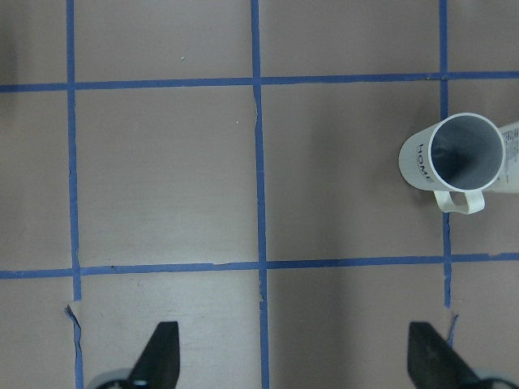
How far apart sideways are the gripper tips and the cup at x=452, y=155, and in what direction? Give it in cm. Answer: Looks like 22.7 cm right.
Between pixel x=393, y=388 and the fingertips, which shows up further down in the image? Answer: Pixel x=393, y=388 is further down in the image.
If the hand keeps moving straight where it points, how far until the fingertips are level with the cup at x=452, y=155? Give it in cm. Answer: Approx. 33.0 cm.
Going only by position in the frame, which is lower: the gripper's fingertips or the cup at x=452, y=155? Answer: In the frame, the gripper's fingertips appear lower than the cup at x=452, y=155.
